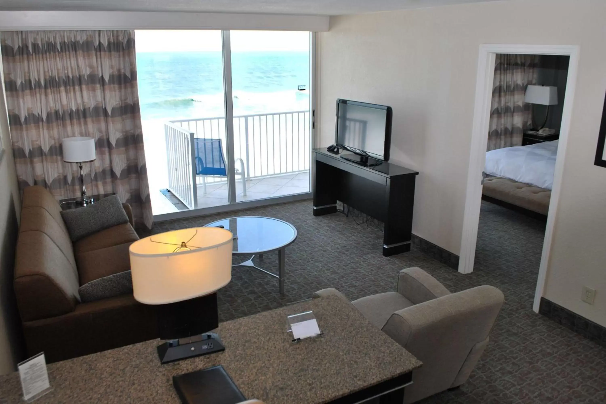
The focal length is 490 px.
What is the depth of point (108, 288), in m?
2.826
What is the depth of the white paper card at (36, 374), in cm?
174.7
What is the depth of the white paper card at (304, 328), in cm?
210.0
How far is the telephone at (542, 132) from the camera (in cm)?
702.0
